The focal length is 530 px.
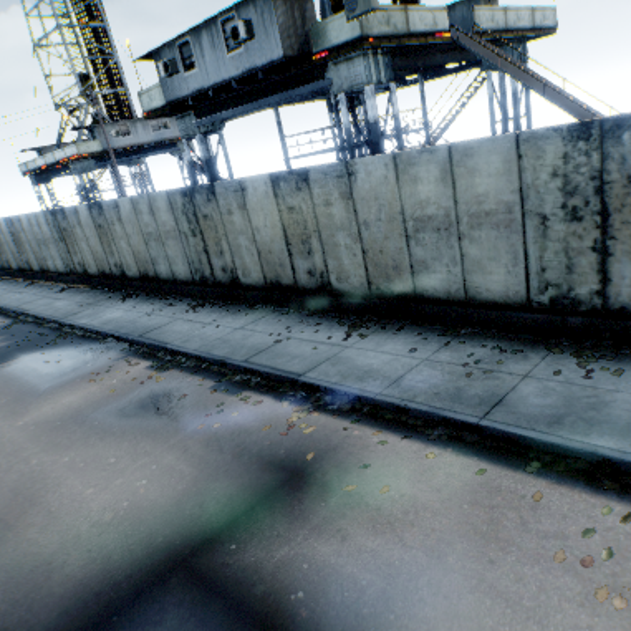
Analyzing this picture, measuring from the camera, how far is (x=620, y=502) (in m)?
5.46

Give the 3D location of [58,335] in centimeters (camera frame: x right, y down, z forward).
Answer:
(-830, 69, 1739)

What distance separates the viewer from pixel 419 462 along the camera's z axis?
686cm

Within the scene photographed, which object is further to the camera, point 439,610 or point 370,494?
point 370,494

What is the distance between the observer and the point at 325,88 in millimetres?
18563

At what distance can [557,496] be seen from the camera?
226 inches

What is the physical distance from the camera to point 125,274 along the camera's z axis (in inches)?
811

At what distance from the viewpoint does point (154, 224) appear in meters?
17.5

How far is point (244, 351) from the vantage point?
11679 mm

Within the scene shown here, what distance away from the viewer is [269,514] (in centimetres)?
653

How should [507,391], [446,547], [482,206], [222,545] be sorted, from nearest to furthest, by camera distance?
[446,547]
[222,545]
[507,391]
[482,206]

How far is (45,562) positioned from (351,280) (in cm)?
796

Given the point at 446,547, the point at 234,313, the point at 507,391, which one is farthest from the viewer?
the point at 234,313

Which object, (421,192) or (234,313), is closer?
(421,192)

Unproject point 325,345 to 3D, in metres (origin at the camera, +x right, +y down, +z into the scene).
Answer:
(0.22, 0.65, 11.03)

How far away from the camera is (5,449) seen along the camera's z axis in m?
9.99

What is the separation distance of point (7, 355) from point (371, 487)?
46.3 feet

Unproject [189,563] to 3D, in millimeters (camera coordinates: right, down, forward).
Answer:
(-1440, 2869, 5990)

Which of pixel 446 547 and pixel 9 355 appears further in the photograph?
pixel 9 355

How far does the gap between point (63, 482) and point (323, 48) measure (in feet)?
45.7

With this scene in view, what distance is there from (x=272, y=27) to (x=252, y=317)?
8521 mm

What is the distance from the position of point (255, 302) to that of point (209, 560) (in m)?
9.55

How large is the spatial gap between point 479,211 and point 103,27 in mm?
46475
